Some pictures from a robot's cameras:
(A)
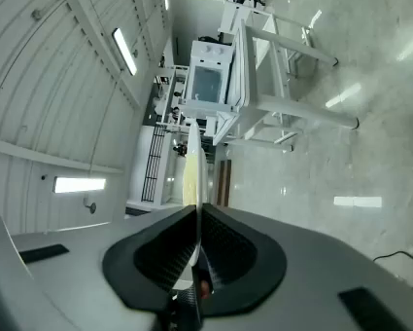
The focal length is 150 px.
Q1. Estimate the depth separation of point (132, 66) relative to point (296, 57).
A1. The difference in camera distance, point (132, 66) minus point (296, 57), is 1.28 m.

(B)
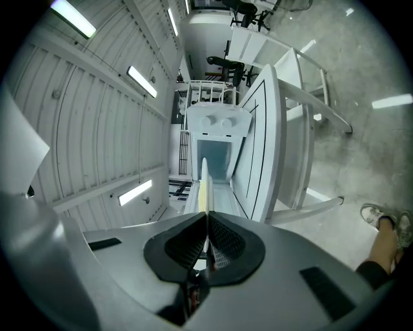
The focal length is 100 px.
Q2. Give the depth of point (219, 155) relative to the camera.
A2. From the lens, point (219, 155) is about 0.50 m away.

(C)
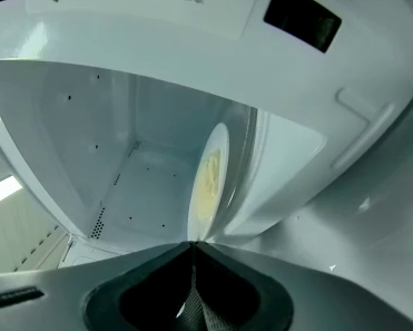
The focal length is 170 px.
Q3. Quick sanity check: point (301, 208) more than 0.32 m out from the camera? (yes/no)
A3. No.

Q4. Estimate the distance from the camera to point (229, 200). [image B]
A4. The camera sees point (229, 200) at a depth of 0.49 m.

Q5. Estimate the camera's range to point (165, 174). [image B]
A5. Point (165, 174) lies at roughly 3.63 m from the camera.

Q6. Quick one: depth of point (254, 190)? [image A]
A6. The z-distance from the camera to point (254, 190) is 2.08 m.

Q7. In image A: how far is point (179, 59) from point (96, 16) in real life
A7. Point (179, 59) lies at a distance from point (96, 16) of about 2.88 m.

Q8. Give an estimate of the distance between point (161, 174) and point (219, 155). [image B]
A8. The straight-line distance between point (161, 174) and point (219, 155) is 3.67 m.

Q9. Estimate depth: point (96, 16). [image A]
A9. Seen from the camera, point (96, 16) lies at a depth of 1.21 m.

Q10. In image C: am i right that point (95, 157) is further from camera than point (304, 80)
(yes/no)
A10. Yes.

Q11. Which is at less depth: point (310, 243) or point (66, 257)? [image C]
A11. Between point (310, 243) and point (66, 257), the one that comes first in depth is point (310, 243).

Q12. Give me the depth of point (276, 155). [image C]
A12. The distance from the camera to point (276, 155) is 0.10 m.

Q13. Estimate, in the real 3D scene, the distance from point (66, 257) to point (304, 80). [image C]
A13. In the real scene, point (66, 257) and point (304, 80) are separated by 0.33 m, point to point.

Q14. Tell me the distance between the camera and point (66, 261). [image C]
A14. Point (66, 261) lies at roughly 0.19 m from the camera.

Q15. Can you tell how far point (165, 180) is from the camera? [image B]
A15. The scene depth at point (165, 180) is 3.63 m.

